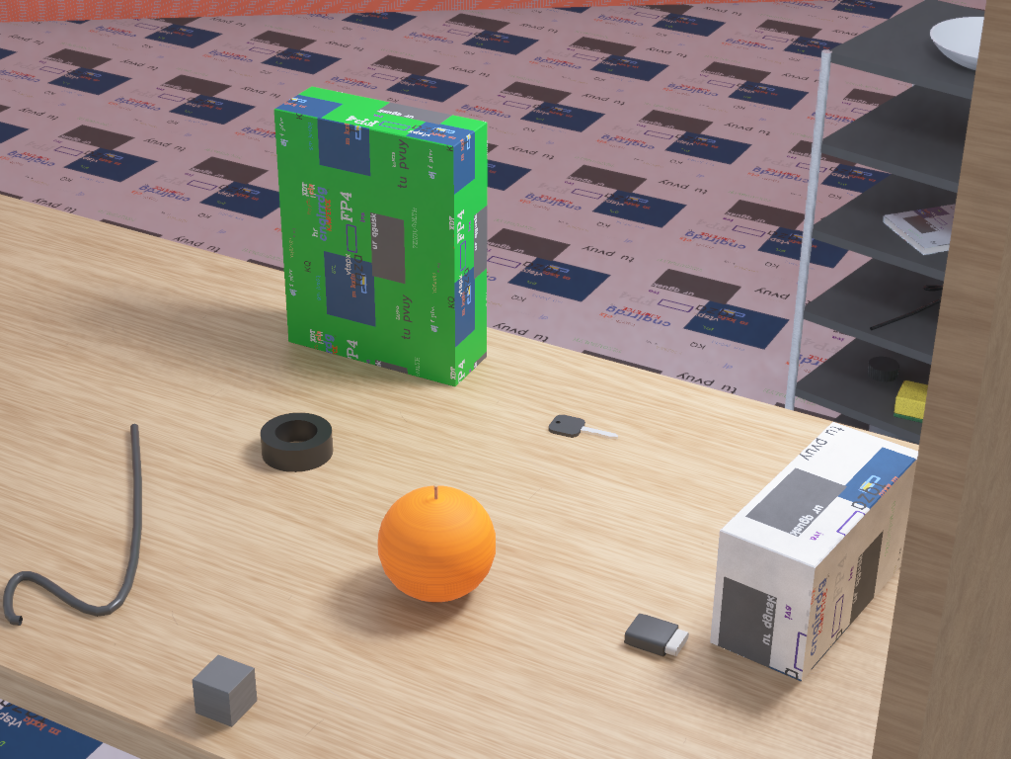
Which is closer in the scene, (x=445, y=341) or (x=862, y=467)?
(x=862, y=467)

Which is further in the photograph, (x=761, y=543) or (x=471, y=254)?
(x=471, y=254)

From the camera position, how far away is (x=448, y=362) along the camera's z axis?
1413 mm

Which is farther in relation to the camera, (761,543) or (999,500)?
(761,543)

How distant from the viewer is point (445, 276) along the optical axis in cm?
137.4

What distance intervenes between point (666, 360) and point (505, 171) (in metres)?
0.878

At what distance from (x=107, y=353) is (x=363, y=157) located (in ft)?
0.947

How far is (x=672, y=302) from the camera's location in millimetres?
3361

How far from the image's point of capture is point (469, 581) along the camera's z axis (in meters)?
1.153

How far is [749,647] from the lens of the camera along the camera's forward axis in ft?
3.697

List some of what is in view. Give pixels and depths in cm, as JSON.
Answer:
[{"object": "key", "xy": [575, 427], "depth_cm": 136.6}, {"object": "box", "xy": [384, 232], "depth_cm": 138.3}]

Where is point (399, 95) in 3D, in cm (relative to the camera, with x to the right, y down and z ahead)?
(-25.7, -68.8, 426.7)

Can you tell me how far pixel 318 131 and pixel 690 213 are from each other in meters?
2.401

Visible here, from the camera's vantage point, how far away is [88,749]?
7.513 ft

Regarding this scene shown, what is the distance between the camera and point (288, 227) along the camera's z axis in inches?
56.12

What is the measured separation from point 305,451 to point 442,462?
0.340 feet

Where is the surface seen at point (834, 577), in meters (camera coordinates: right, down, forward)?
(0.207, 0.124, 1.105)

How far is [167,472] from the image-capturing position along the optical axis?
131.3 centimetres
